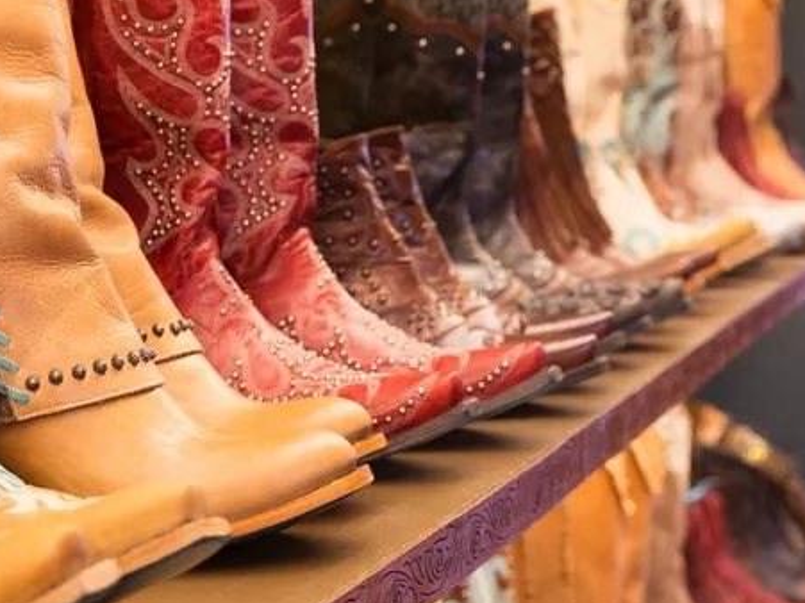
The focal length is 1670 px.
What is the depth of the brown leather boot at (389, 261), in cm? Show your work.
Edge pixels: (322, 141), (460, 350)
Real span: about 18.5 cm
Span in the image = sqrt((460 - 322)^2 + (350 - 141)^2) = 250 px
Distance from the camera = focal length * real span / span in the image = 1670 * 18.5 / 250 = 123.6 cm
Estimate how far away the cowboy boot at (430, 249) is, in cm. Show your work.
Edge pixels: (365, 134), (611, 350)
Real span: about 25.6 cm
Span in the image = sqrt((611 - 365)^2 + (350 - 134)^2) = 327 px
Distance from the camera = focal length * real span / span in the image = 1670 * 25.6 / 327 = 130.7 cm
